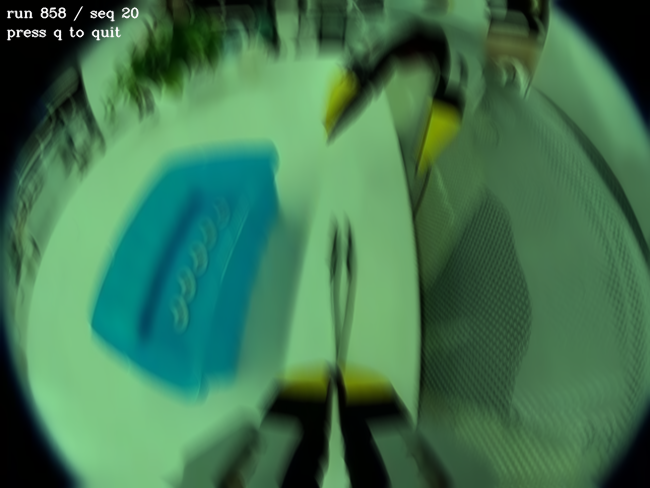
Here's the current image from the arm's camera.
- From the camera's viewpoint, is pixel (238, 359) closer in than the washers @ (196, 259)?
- yes
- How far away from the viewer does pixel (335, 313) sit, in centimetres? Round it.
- 14 cm
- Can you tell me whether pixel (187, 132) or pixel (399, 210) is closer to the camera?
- pixel (399, 210)
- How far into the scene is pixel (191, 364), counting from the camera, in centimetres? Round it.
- 11 cm
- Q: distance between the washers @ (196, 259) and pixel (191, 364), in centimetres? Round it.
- 9 cm
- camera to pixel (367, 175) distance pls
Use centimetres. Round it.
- 21 cm
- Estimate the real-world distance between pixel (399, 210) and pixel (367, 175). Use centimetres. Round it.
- 6 cm
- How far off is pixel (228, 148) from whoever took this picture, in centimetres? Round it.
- 23 cm
